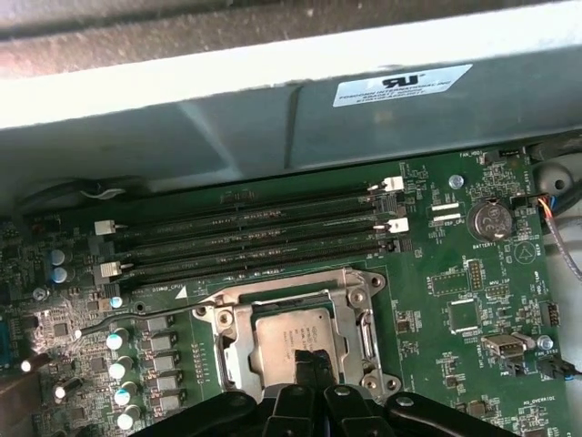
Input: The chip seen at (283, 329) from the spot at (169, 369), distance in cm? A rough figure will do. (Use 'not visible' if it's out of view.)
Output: About 6 cm.
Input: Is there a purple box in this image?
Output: No.
